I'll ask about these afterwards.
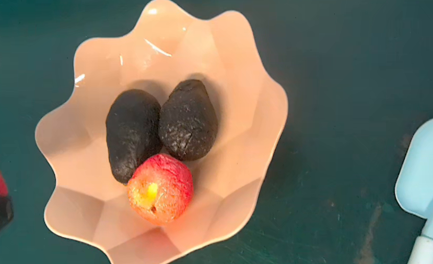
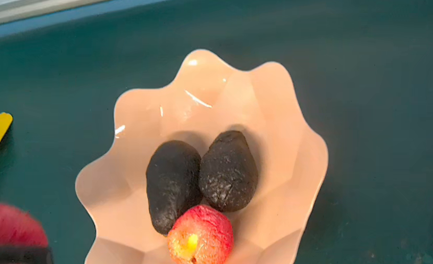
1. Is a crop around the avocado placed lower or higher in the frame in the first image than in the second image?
higher
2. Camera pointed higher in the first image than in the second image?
no
